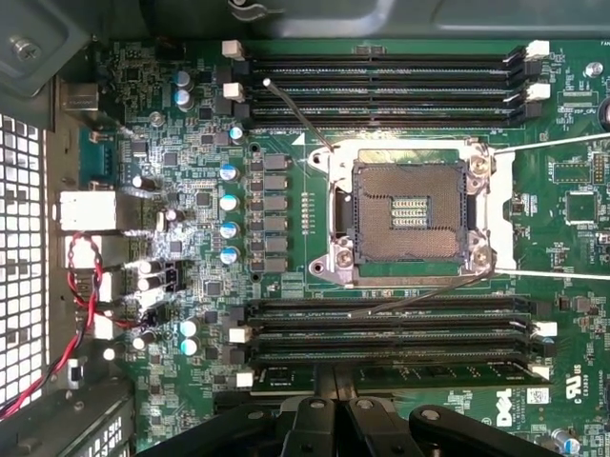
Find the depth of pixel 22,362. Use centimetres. 14.4
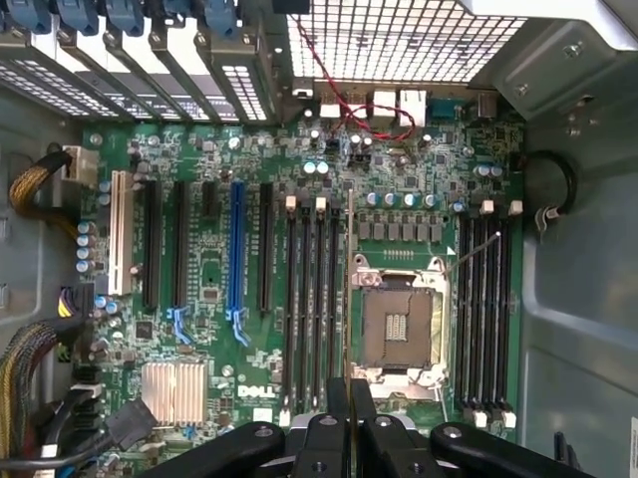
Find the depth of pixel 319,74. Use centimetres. 24.6
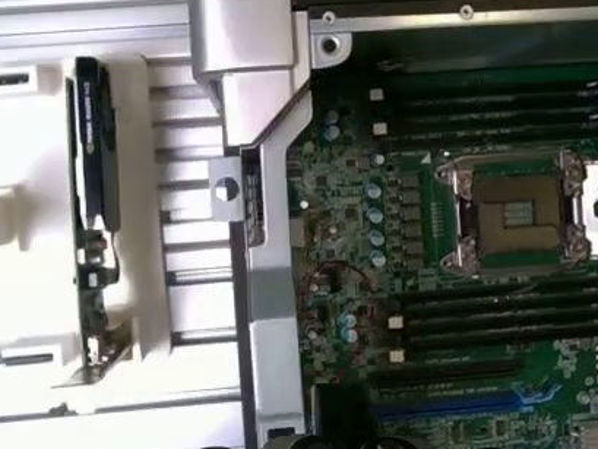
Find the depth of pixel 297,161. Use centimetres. 35.8
